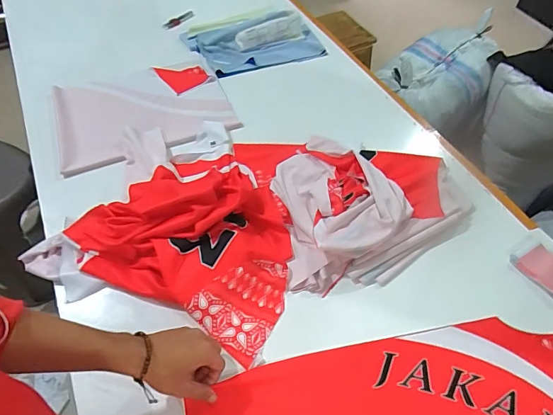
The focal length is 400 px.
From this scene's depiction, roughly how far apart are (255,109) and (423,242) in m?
0.670

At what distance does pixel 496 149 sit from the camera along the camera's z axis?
1.237 metres

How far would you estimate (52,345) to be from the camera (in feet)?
1.440

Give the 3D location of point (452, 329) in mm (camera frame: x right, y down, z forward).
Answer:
(262, 182, 596)

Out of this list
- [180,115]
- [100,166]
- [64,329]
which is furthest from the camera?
[180,115]

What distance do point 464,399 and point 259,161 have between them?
527mm

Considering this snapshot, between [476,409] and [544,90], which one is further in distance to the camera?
[544,90]

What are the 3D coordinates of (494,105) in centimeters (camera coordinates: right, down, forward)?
(65.6, -30.8, 120.4)

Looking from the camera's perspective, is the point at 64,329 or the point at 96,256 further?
the point at 96,256

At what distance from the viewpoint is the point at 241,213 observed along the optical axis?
26.77 inches

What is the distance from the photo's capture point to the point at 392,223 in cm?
64.6

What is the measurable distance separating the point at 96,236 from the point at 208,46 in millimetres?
590

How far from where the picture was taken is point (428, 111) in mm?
1205

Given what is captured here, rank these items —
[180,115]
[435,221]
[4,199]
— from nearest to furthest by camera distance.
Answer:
[435,221]
[180,115]
[4,199]

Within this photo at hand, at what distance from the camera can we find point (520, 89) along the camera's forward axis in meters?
1.140

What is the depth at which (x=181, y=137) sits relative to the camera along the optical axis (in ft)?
2.811

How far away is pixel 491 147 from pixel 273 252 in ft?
3.041

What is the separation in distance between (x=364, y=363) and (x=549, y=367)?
0.261 metres

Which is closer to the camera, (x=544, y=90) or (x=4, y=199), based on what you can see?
(x=544, y=90)

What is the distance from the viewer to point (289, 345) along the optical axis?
1.921 ft

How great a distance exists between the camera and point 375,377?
0.560 meters

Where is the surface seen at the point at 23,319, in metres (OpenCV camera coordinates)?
(-0.280, 0.124, 0.443)

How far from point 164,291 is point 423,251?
42.3 cm
